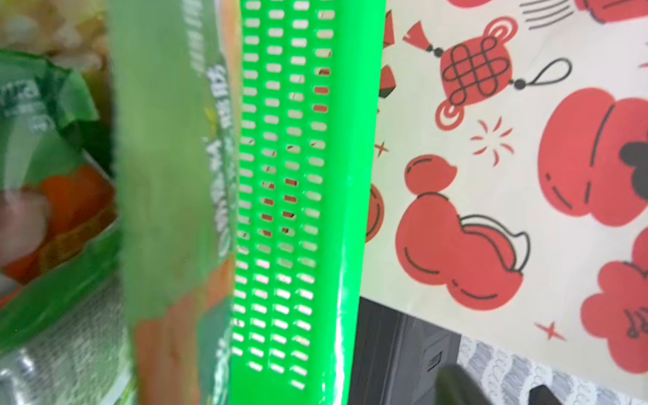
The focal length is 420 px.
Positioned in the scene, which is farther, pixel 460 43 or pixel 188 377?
pixel 460 43

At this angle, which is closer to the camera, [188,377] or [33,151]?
[188,377]

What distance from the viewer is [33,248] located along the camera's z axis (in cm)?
10.3

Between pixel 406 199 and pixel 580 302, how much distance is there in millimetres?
86

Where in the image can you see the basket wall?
(300, 112)

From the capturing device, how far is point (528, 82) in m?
0.199

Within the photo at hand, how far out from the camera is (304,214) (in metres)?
0.190

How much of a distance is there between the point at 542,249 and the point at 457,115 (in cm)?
7.2

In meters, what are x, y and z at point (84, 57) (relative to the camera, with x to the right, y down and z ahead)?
(-0.068, -0.039, 0.115)

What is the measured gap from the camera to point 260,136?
19.0 cm

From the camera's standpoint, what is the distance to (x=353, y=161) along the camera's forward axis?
0.582 ft

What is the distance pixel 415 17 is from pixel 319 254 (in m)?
0.146

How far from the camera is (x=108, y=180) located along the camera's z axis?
118 mm

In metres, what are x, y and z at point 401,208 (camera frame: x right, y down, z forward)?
(0.041, 0.001, 0.224)

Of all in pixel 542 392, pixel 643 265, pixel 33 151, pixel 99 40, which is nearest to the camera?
pixel 33 151

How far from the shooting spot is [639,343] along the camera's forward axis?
171mm

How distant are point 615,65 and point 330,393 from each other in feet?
0.624

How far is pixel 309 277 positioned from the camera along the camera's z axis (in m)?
0.198
